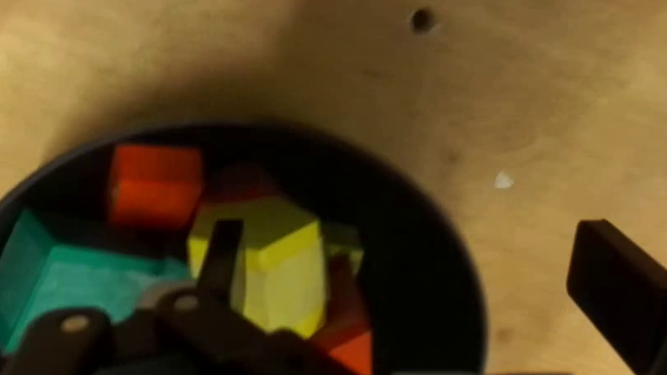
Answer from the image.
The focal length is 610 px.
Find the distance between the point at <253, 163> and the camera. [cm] 22.3
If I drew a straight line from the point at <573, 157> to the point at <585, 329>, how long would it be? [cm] 8.9
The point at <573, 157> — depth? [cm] 25.8
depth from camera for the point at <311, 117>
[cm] 23.4
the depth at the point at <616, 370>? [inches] 12.0
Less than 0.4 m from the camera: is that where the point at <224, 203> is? Yes
